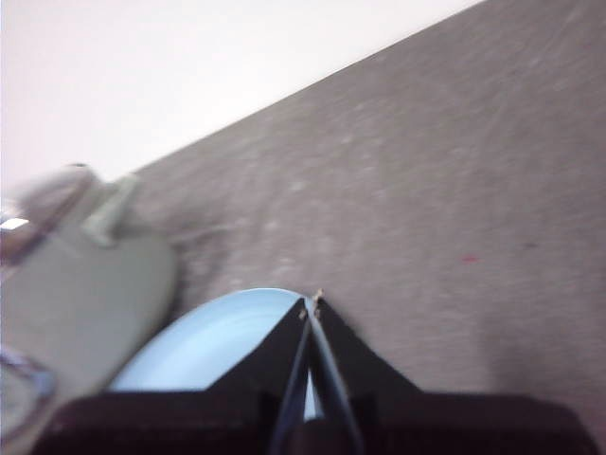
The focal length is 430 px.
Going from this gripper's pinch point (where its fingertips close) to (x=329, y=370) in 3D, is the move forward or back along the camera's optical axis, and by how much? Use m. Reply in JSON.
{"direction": "back", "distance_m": 0.044}

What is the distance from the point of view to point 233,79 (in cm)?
76.4

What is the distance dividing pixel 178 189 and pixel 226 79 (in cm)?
23.1

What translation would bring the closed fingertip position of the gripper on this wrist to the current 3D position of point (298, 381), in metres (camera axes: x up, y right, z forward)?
(-0.010, -0.003, -0.034)

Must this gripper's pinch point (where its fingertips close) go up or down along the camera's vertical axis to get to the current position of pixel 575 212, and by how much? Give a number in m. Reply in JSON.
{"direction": "up", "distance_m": 0.034}

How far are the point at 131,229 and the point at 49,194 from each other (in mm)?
136

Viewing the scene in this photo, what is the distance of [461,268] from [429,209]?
0.236ft

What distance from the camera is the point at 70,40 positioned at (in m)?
0.738

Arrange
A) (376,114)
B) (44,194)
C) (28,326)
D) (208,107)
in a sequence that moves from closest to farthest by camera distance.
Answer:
(28,326) → (44,194) → (376,114) → (208,107)

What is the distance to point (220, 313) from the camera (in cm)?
34.3

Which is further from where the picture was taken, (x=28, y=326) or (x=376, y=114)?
(x=376, y=114)

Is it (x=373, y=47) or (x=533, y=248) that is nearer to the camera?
(x=533, y=248)

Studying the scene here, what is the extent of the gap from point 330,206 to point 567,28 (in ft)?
1.032

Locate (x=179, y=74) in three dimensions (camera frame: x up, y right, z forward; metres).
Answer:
(0.271, -0.234, 0.765)

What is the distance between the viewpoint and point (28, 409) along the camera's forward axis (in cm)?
29.8

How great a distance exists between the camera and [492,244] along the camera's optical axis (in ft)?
0.919

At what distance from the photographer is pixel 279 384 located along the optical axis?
8.1cm

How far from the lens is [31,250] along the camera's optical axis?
11.81 inches

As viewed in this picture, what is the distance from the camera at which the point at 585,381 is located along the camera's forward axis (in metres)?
0.194

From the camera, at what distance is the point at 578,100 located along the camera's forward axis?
0.349 metres

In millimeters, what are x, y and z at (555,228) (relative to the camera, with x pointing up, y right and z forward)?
(-2, 151, 265)

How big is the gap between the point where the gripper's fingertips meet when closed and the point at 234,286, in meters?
0.270

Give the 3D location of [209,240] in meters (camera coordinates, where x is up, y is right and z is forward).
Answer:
(-0.016, -0.115, 0.488)

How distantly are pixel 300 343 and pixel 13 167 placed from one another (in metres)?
1.044

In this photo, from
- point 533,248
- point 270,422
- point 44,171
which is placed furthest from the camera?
point 44,171

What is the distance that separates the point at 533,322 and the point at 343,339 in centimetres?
17.0

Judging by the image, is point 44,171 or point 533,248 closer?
point 533,248
